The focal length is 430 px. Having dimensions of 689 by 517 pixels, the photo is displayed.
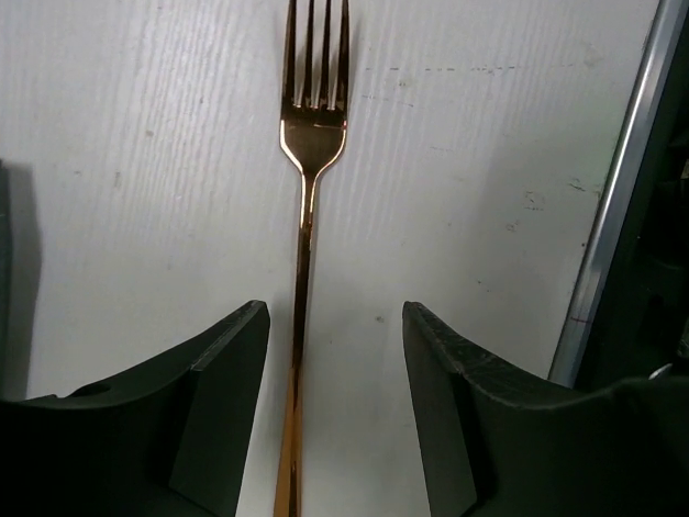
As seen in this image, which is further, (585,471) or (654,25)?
(654,25)

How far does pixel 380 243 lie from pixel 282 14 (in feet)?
0.276

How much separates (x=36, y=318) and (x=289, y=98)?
0.394 feet

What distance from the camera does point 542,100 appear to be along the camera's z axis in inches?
5.98

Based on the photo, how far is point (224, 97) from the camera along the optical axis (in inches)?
5.78

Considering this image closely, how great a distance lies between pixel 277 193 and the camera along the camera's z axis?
0.152 metres

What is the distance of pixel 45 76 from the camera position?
14.3 centimetres

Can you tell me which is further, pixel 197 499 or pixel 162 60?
pixel 162 60

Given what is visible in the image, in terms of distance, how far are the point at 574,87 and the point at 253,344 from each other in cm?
14.2

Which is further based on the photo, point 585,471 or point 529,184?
point 529,184

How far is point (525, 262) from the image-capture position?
16.0 cm

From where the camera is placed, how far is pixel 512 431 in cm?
5.1

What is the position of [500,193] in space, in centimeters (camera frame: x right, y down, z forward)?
(5.7, -2.4, 15.6)

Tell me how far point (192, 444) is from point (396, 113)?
0.120 meters

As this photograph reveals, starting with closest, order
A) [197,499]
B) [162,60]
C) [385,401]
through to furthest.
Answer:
[197,499] → [162,60] → [385,401]

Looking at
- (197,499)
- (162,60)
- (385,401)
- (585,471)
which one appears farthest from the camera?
(385,401)

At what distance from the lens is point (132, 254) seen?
153 mm

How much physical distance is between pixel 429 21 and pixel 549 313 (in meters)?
0.115

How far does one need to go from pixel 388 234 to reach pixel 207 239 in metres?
0.065

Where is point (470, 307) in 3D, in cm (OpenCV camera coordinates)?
(4.8, 1.9, 16.2)

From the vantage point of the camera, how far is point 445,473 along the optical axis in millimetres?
87

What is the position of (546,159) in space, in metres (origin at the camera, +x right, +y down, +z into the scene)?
(0.074, -0.036, 0.155)

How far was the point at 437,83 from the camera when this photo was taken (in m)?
0.149
